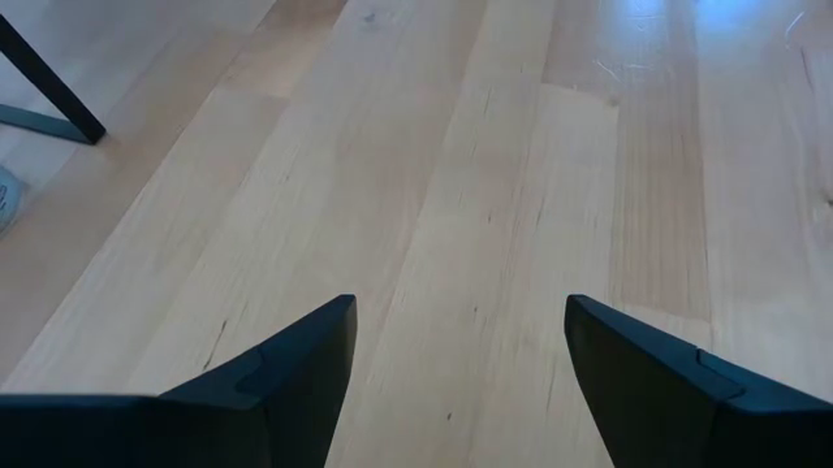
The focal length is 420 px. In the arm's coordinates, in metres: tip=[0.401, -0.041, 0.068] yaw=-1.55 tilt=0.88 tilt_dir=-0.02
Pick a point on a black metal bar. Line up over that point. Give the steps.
Black metal bar: at (82, 130)
Going straight down, the gripper lands at: (438, 375)
Gap right in the image ~ -0.182 m
Gap up in the image ~ 0.119 m
Image right, in the arm's axes = (cos(yaw), sin(yaw)) = (cos(-1.55), sin(-1.55)) = (0.021, -1.000)
Image up, in the arm's axes = (-sin(yaw), cos(yaw)) = (1.000, 0.021)
Move = gap right * image right + gap up * image up = -0.182 * (0.021, -1.000) + 0.119 * (1.000, 0.021) = (0.115, 0.184) m
New position = tip + move = (0.401, -0.041) + (0.115, 0.184) = (0.516, 0.143) m
Distance to move = sqrt(0.115**2 + 0.184**2) = 0.217 m
Lined up already (within 0.02 m)? 0.217 >= 0.02, so no
